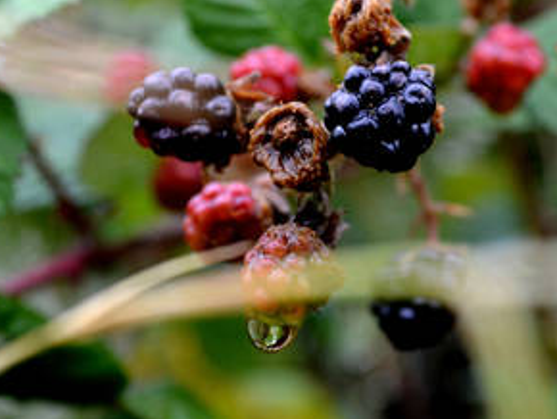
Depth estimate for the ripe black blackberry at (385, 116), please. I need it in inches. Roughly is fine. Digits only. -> 8
